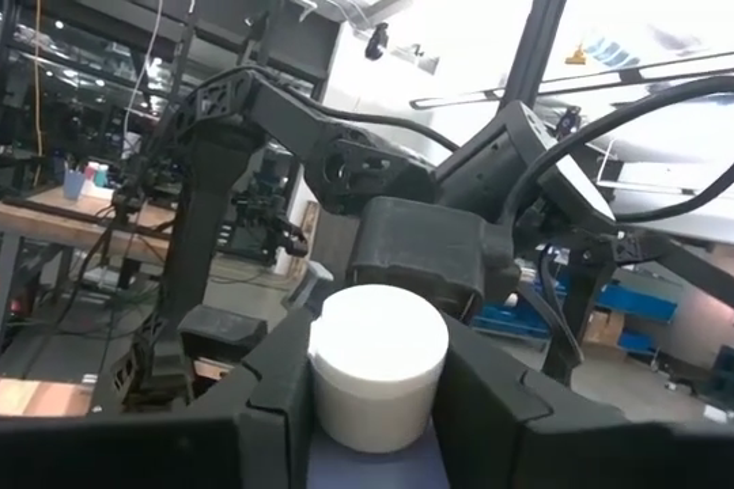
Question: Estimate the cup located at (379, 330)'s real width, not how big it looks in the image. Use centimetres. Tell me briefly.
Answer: The estimated width of the cup located at (379, 330) is 2.6 cm.

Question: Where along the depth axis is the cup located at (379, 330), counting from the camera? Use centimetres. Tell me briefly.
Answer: The camera is separated from the cup located at (379, 330) by 8.9 cm.

